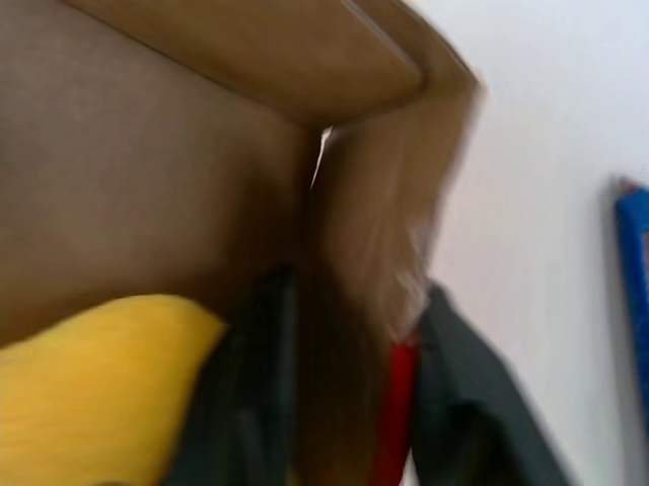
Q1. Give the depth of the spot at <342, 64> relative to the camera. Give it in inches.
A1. 3.1 in

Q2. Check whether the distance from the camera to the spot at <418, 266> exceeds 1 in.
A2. Yes

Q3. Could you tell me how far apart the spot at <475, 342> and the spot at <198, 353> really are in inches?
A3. 1.8 in

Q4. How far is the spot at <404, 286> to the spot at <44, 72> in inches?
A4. 3.1 in

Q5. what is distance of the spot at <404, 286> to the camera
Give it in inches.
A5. 2.6 in

